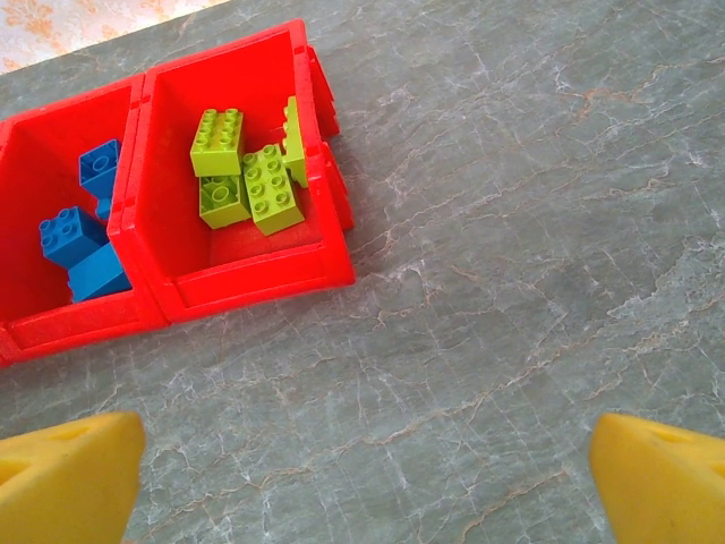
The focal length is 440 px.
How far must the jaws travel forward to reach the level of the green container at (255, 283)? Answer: ~16.2 centimetres
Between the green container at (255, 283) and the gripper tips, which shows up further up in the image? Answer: The green container at (255, 283)
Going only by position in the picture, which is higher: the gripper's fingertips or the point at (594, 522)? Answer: The gripper's fingertips
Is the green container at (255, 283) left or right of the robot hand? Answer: Left
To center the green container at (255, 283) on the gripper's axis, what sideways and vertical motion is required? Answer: 6.6 centimetres left; 5.0 centimetres down
